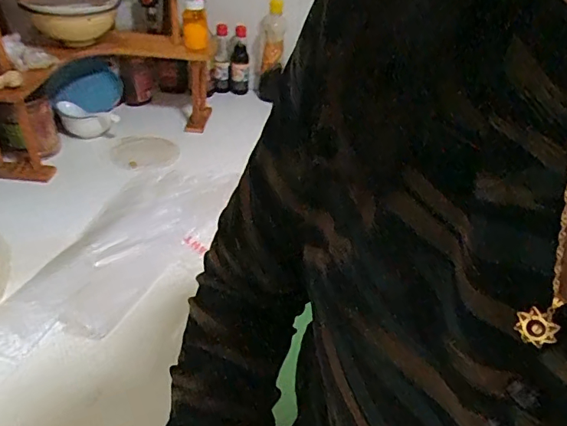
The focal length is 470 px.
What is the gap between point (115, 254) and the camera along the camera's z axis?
72.6 centimetres

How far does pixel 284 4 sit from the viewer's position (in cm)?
115.3

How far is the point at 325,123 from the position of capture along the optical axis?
0.903 feet

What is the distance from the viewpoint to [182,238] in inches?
30.66

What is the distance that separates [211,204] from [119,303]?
0.235 m

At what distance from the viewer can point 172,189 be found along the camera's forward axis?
864mm

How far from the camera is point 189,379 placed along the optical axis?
1.145ft

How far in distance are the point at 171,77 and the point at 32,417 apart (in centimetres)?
89.2

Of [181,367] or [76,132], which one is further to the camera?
[76,132]

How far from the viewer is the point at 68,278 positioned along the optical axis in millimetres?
687

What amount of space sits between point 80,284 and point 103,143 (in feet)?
1.583

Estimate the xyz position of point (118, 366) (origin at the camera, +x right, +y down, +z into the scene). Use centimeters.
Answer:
(-20.3, 18.9, 58.2)

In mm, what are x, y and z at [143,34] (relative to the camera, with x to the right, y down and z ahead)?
(-367, -470, 1243)

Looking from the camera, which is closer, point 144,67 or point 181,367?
point 181,367

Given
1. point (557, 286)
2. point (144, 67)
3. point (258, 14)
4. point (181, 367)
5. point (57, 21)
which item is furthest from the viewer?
point (258, 14)

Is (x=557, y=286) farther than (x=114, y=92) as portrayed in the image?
No

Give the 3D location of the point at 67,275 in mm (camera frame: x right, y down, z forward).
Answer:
(-316, 91, 693)

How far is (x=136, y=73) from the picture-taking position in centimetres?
114.8

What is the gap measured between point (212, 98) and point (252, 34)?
192 mm

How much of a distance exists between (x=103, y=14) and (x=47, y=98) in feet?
0.712

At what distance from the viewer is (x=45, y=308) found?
0.641 m

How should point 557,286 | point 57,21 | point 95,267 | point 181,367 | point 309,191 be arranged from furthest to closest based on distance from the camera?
point 57,21
point 95,267
point 181,367
point 309,191
point 557,286

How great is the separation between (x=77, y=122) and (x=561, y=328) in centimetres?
108.4
